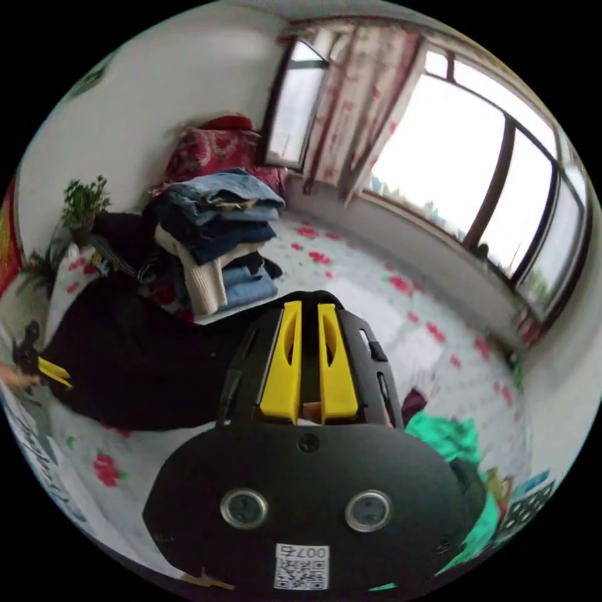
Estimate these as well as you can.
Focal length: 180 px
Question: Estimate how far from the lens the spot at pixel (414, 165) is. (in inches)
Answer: around 39.7 in

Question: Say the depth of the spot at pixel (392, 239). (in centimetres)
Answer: around 138.2 cm

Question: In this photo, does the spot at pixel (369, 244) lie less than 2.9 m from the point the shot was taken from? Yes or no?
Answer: yes

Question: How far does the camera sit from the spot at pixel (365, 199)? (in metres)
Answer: around 1.302 m

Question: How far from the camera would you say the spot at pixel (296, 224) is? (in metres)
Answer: around 1.404 m

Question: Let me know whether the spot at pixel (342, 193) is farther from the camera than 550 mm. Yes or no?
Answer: yes

